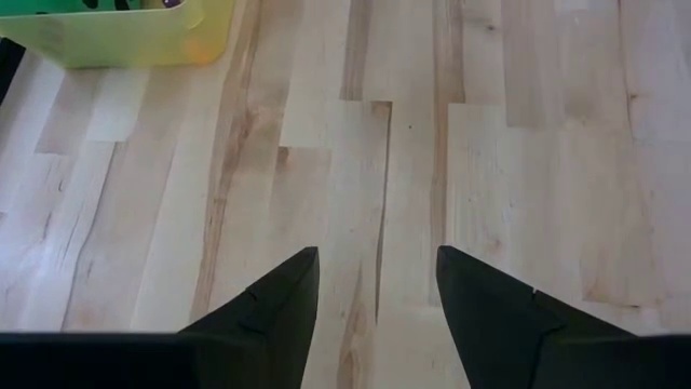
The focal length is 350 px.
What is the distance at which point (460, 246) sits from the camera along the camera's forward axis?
0.789 feet

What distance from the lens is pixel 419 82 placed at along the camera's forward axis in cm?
28.3

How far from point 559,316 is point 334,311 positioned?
0.614 feet

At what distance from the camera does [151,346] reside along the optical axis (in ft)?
0.113

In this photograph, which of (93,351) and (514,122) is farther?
(514,122)

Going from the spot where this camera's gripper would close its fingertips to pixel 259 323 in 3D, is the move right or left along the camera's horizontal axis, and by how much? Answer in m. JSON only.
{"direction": "left", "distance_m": 0.025}

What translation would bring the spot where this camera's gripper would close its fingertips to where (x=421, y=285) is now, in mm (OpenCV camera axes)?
(39, 40, 126)

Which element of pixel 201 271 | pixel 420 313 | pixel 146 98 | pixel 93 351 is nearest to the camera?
pixel 93 351

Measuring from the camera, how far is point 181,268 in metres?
0.256

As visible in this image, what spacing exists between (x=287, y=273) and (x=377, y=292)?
0.164 meters

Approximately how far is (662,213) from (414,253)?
0.169 m

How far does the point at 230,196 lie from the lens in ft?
0.884

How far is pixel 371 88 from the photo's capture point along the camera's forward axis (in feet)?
0.938

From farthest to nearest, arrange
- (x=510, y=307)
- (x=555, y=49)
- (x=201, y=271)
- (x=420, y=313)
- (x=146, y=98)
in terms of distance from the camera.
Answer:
(x=146, y=98) > (x=555, y=49) > (x=201, y=271) > (x=420, y=313) > (x=510, y=307)

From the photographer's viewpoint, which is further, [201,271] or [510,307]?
[201,271]

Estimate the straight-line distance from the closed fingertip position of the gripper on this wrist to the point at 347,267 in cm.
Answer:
13.8

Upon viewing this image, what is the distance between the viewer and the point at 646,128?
0.828 feet

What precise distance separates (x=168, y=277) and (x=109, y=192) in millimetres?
92

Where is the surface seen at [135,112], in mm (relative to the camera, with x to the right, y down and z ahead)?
(-186, -74, 302)

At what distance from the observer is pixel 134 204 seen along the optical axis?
0.904 feet

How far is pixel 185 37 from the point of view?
276mm

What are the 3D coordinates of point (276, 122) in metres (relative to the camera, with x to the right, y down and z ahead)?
(-0.058, -0.061, 0.285)

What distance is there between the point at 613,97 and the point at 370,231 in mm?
210

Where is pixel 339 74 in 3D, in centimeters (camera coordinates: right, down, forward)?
(-0.7, -10.4, 29.3)

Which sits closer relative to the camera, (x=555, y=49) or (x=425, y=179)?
(x=425, y=179)

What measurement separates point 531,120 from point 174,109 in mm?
291

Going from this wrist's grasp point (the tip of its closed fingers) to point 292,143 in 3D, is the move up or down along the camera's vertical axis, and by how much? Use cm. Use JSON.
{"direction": "up", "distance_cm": 6.2}
